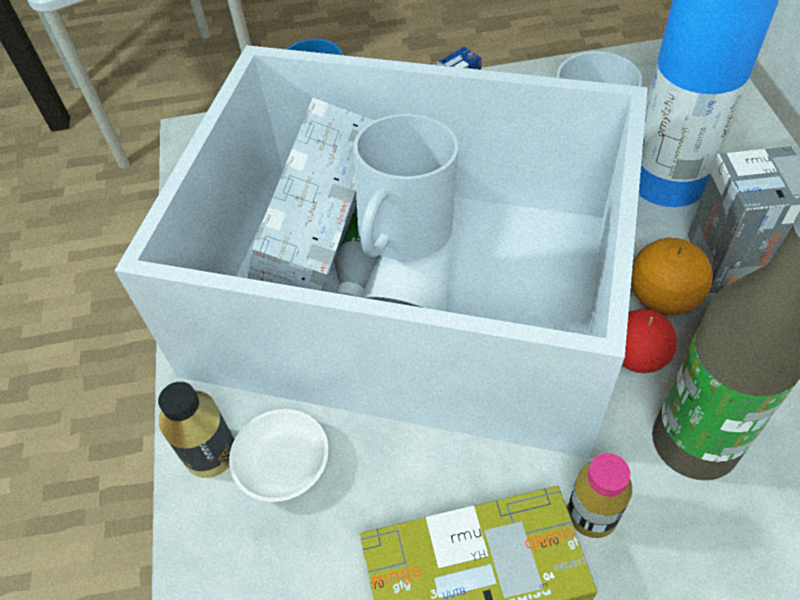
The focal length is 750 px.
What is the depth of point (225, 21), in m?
2.220
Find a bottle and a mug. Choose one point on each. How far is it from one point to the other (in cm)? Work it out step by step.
Bottle: pixel (600, 495), depth ~ 57.3 cm
Mug: pixel (405, 199), depth ~ 62.0 cm
Gap across the image ~ 27.5 cm
Depth gap = 62.0 - 57.3 = 4.7 cm
Distance = sqrt(gap across the image**2 + depth gap**2) = sqrt(27.5**2 + 4.7**2) = 27.9 cm
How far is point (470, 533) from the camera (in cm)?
59.7
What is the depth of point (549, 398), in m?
0.603
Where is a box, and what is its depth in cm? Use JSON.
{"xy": [746, 211], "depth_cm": 66.7}
